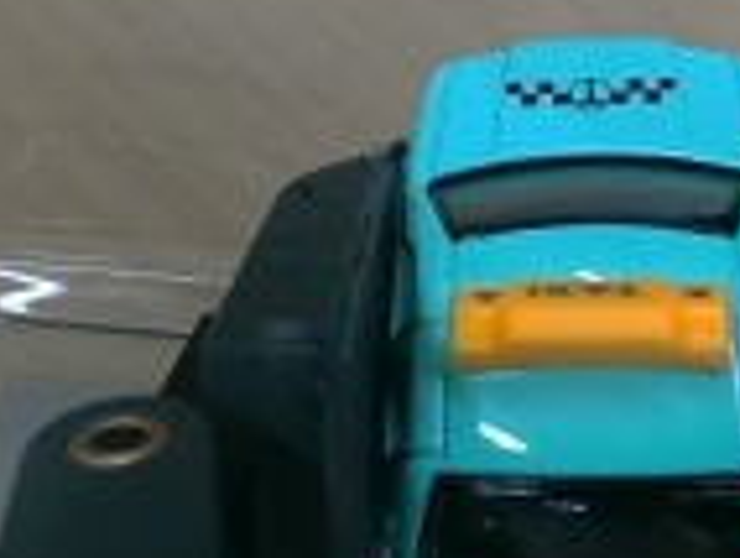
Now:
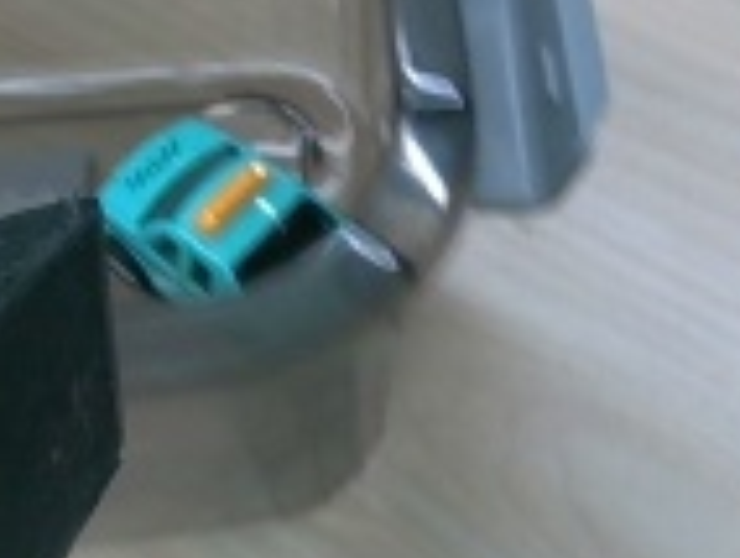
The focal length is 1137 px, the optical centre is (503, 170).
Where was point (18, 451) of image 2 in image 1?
on the gripper
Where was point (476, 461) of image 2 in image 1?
out of view
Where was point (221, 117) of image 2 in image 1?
hidden
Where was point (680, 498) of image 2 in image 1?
out of view
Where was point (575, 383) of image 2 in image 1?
out of view
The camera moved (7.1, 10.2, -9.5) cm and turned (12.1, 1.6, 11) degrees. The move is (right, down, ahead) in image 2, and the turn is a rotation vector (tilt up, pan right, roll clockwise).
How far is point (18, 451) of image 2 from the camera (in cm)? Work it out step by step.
In image 1: it moves with the camera, so can't triangulate
Estimated depth ≈ 7.6 cm
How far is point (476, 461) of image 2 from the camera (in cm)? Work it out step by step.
In image 1: out of view, so can't triangulate
Estimated depth ≈ 25.9 cm
